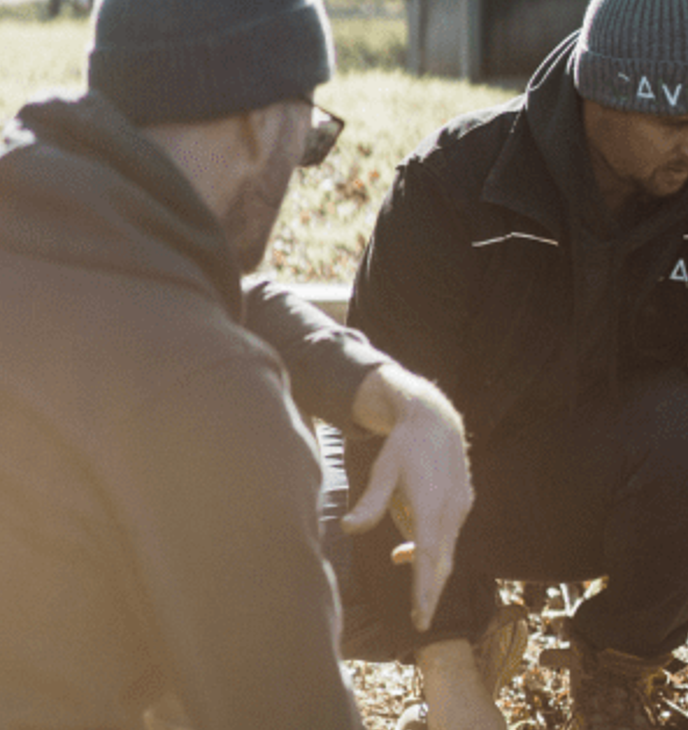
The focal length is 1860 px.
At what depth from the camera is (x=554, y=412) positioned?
365cm

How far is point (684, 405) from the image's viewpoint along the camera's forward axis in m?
3.56

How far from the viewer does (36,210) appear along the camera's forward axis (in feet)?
6.73

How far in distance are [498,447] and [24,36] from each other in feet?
56.5

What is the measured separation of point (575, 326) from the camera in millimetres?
3553

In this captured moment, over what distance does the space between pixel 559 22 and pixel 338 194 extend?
22.8 ft

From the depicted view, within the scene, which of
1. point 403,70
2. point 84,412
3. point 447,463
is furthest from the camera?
point 403,70

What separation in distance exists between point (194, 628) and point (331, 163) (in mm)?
8372

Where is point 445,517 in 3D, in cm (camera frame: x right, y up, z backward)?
(13, -20, -245)

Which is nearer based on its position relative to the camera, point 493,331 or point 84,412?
point 84,412

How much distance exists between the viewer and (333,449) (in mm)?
3657

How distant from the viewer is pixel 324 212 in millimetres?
9049

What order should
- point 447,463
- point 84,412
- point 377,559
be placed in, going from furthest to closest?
point 377,559, point 447,463, point 84,412

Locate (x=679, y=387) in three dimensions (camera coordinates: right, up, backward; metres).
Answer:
(0.66, -0.04, -3.62)

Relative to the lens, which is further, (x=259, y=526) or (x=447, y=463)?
(x=447, y=463)

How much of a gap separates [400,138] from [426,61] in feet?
23.7

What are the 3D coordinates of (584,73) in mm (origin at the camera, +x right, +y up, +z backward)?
(422, 510, -3279)

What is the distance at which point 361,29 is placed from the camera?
2331cm

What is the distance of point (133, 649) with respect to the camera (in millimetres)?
2157

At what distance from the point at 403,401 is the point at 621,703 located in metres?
1.29

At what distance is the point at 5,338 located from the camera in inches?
78.3

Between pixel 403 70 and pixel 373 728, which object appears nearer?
pixel 373 728

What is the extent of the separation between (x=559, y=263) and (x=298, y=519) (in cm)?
162
